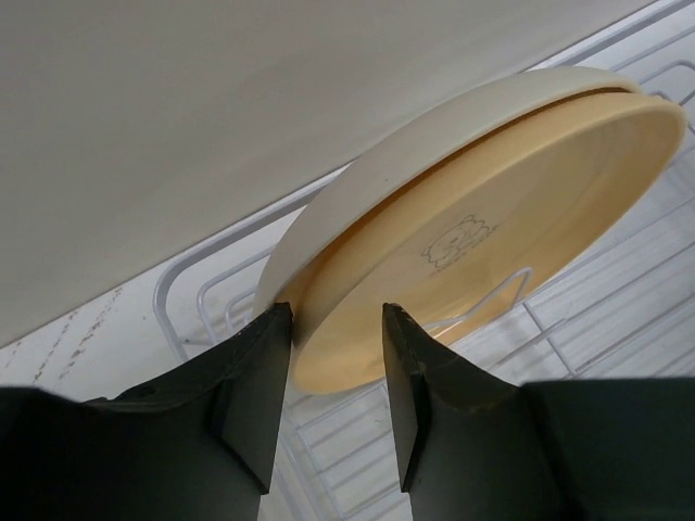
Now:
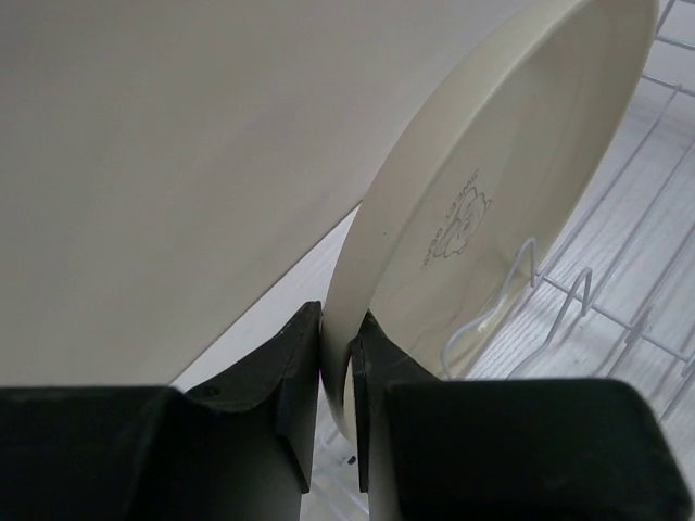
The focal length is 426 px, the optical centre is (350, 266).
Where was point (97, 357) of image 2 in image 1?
[53, 242]
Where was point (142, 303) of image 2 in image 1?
[112, 201]
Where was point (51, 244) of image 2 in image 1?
[23, 124]
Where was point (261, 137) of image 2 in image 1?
[280, 64]
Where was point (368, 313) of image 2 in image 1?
on the gripper
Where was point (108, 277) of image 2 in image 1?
[80, 169]
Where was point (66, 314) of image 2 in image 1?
[28, 196]
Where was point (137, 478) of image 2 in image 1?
on the gripper
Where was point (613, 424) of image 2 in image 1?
on the gripper
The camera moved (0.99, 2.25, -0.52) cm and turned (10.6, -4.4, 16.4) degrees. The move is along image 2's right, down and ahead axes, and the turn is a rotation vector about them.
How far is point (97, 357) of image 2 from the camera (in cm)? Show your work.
Match in image 1: (53, 242)
Lens distortion: small
Corrected for the turn = (53, 242) rotated by (-10.6, 4.4, -16.4) degrees = (109, 398)
Disparity in y = 398 − 357 = 41 px
Pixels from centre = 398 − 266 = 132 px
Depth = (focal length × move down − pixels from centre × move ahead) / disparity = (426 × 2.25 − 132 × (-0.52)) / 41 = (958.5 − (-68.64)) / 41 = 1027.14 / 41 = 25.1 cm
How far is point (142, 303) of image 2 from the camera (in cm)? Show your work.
Match in image 1: (112, 201)
Lens distortion: small
Corrected for the turn = (112, 201) rotated by (-10.6, 4.4, -16.4) degrees = (155, 343)
Disparity in y = 343 − 303 = 40 px
Pixels from centre = 343 − 266 = 77 px
Depth = (focal length × move down − pixels from centre × move ahead) / disparity = (426 × 2.25 − 77 × (-0.52)) / 40 = (958.5 − (-40.04)) / 40 = 998.54 / 40 = 25.0 cm
